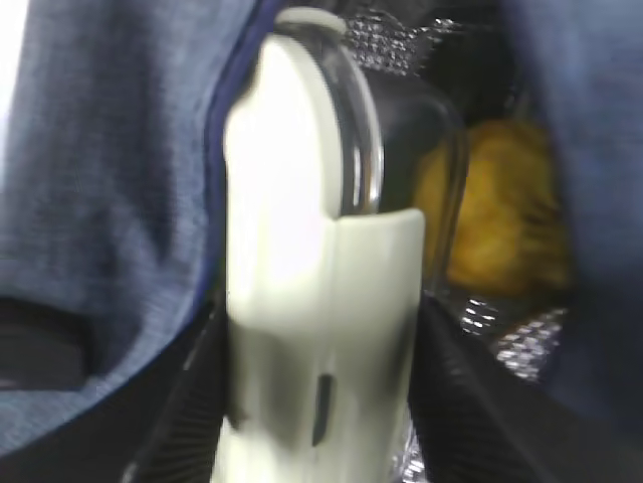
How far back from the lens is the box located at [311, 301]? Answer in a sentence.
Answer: Relative to the camera, the box located at [311, 301] sits at a depth of 9.3 cm.
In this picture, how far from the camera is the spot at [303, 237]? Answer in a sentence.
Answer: The picture puts the spot at [303, 237] at a depth of 9.2 cm.
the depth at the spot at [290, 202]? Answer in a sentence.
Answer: The depth of the spot at [290, 202] is 9.2 cm.
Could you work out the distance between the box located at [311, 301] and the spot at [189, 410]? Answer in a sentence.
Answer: distance from the box located at [311, 301] to the spot at [189, 410] is roughly 2.8 cm
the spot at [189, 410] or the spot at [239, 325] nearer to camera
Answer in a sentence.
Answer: For the spot at [189, 410] versus the spot at [239, 325], closer to the camera is the spot at [189, 410].
